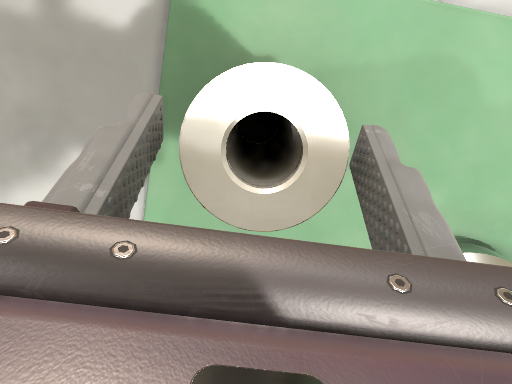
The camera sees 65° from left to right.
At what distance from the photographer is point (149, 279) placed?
0.067m

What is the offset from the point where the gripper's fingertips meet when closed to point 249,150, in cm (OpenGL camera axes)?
(-0.5, -0.2, -5.6)

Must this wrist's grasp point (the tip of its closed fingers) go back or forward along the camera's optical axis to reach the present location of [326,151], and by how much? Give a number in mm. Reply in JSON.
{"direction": "back", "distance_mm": 26}

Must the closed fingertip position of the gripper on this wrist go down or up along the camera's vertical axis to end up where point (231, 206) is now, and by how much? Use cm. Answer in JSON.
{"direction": "down", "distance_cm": 2.9}

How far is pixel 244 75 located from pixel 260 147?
0.357ft

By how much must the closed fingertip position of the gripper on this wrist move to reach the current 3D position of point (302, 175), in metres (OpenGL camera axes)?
(0.014, -0.019, 0.024)

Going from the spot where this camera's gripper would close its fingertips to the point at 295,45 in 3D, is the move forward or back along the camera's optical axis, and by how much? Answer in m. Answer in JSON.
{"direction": "forward", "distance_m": 0.083}

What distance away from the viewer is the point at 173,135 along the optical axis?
0.847 ft

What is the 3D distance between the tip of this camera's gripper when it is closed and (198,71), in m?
0.107

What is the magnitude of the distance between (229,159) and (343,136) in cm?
4.2

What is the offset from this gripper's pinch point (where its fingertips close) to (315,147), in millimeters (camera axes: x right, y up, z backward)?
(18, -9, 27)

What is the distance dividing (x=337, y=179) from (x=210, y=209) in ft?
0.149

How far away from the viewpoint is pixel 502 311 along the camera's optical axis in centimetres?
7.2

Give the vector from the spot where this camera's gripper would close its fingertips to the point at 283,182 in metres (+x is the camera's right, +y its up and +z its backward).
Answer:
(0.008, -0.021, 0.021)

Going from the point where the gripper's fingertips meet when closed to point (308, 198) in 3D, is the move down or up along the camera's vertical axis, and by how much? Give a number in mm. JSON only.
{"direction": "down", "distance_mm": 27}

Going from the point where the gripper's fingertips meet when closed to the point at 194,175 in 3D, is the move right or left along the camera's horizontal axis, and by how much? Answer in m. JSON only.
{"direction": "left", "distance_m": 0.023}

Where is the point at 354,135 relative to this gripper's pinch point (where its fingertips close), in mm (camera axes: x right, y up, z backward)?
(62, 12, -98)

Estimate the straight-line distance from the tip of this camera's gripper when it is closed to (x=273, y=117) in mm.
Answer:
97

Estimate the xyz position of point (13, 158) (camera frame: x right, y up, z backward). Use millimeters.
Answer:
(-163, 22, -269)

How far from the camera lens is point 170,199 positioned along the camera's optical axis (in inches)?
10.59
